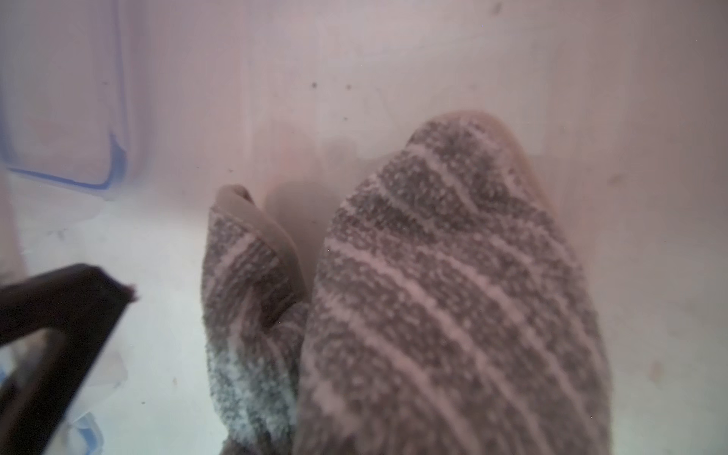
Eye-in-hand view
| depth at the point at x=316, y=61 (cm) | 11 |
| the point at x=340, y=93 depth value (cm) | 10 |
| distance camera to the point at x=116, y=150 (cm) | 16 |
| depth at the point at x=173, y=250 (cm) | 15 |
| depth to the point at x=640, y=51 (cm) | 7 |
